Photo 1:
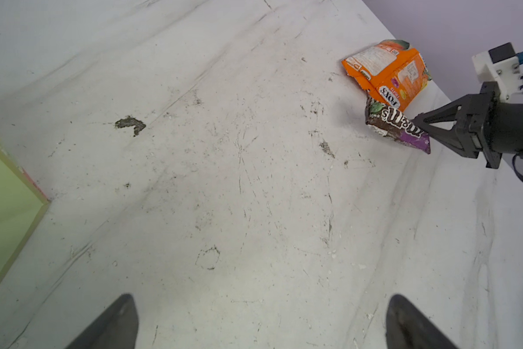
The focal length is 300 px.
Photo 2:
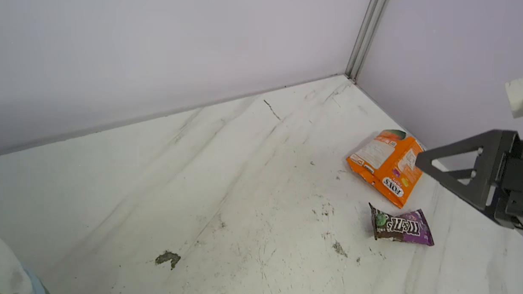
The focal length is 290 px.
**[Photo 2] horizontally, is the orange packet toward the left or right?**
right

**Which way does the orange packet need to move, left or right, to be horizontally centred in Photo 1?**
left

